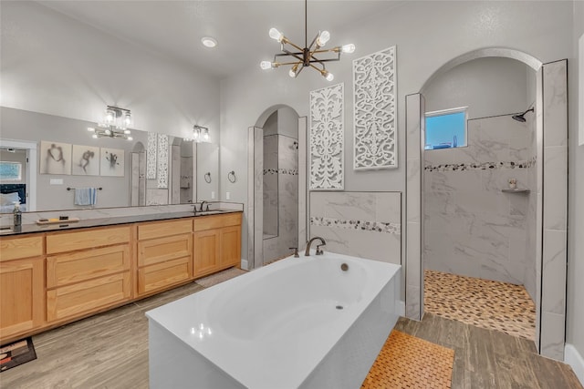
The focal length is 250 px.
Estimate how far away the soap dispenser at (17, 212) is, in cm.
219.7
